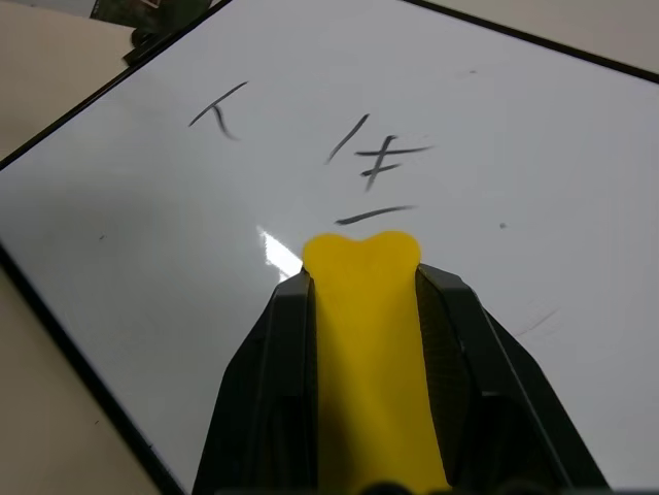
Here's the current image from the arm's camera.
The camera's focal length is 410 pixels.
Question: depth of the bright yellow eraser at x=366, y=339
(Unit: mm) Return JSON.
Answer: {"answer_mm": 92}

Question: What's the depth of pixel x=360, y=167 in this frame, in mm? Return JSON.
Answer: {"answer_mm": 173}

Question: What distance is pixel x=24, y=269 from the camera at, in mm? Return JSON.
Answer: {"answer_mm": 170}

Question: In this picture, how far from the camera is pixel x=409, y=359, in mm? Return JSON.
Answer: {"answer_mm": 90}

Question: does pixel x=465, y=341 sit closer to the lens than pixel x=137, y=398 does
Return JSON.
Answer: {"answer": true}

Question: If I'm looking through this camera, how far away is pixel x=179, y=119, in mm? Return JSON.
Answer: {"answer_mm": 200}

